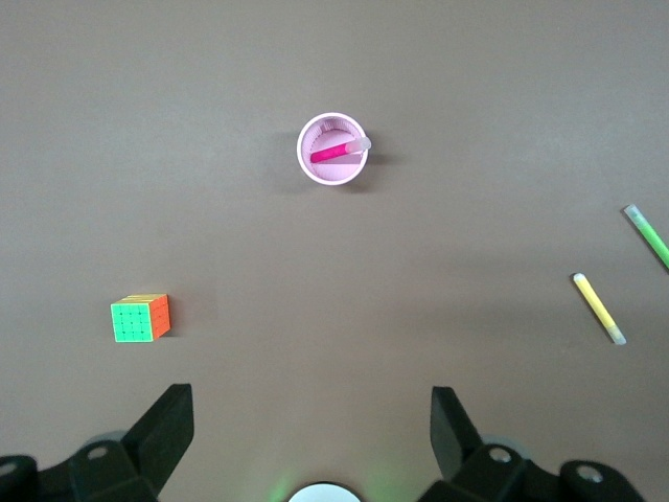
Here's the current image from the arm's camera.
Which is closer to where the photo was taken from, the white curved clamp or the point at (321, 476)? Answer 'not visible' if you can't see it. not visible
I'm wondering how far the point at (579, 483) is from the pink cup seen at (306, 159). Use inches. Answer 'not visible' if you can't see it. 19.8 in
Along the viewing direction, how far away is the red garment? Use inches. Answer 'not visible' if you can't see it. not visible
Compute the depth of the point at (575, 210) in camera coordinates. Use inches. 23.8 in
